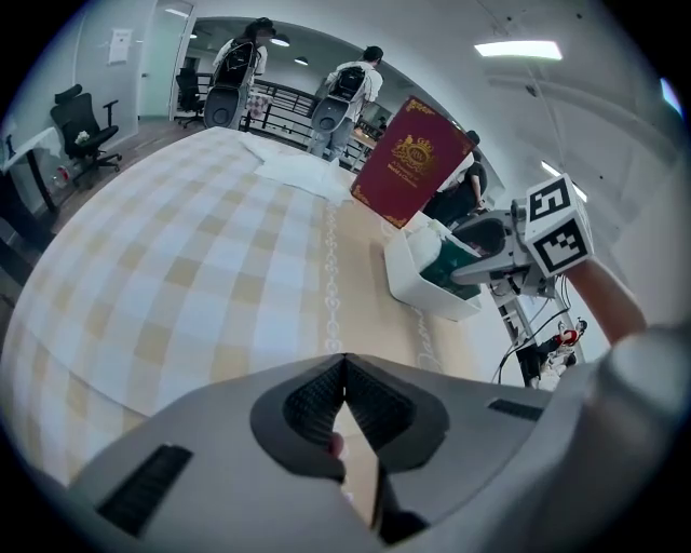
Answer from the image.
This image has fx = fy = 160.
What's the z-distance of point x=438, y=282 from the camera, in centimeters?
23.3cm
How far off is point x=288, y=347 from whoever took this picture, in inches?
5.5in
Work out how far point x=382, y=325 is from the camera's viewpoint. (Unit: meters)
0.206m
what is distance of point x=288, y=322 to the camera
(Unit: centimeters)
15.2cm
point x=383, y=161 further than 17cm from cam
yep
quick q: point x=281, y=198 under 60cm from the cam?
yep
